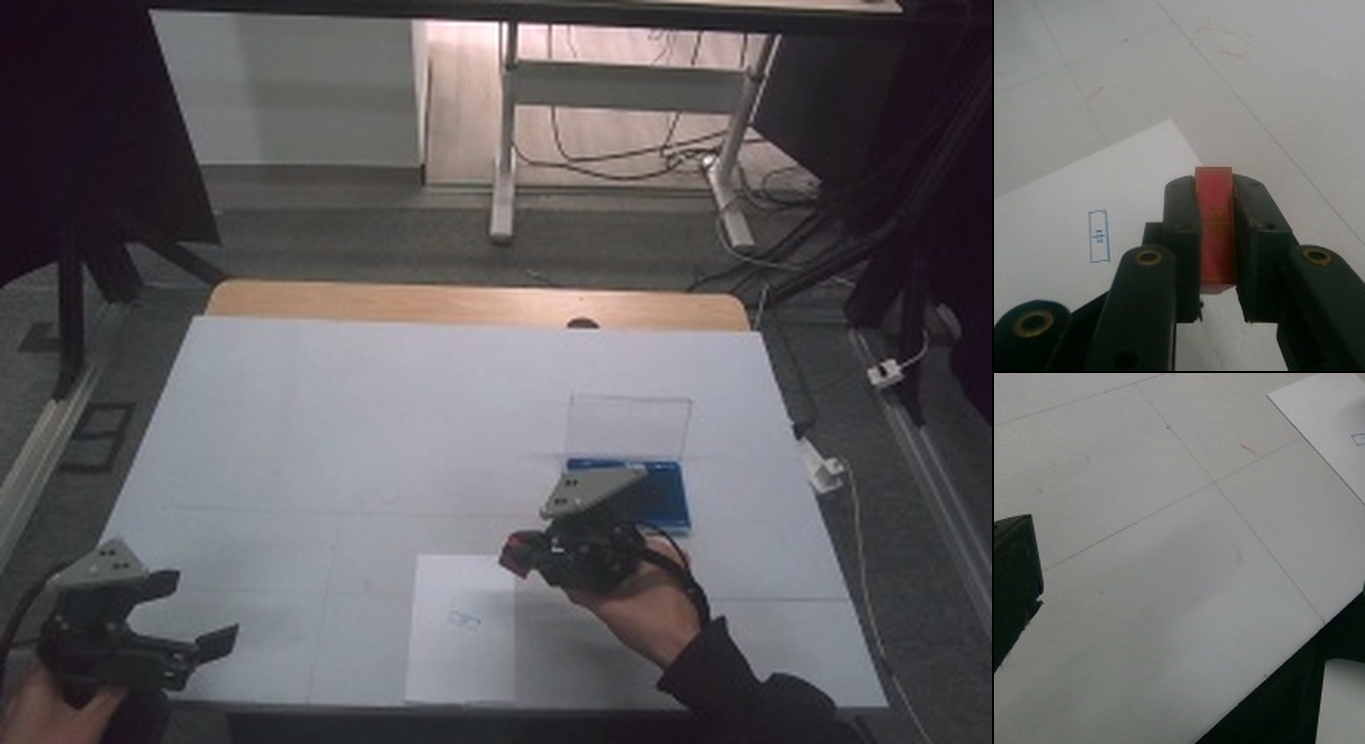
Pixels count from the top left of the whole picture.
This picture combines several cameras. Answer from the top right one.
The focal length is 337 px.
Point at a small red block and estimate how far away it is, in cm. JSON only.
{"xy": [1215, 225], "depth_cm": 9.4}
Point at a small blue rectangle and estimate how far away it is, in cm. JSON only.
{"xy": [1098, 235], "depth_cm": 18.4}
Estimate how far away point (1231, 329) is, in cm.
15.5
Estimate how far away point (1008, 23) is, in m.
0.283
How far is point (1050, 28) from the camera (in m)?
0.276
